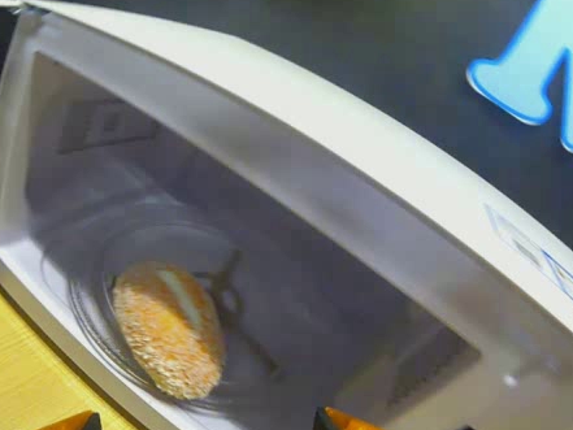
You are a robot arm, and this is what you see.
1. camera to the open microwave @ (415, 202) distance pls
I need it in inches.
5.4 inches
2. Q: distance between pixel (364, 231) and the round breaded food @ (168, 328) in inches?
6.0 inches
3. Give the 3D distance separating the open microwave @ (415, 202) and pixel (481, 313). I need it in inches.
2.0 inches
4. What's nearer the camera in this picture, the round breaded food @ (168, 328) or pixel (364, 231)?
pixel (364, 231)
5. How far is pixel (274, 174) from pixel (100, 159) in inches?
9.4 inches
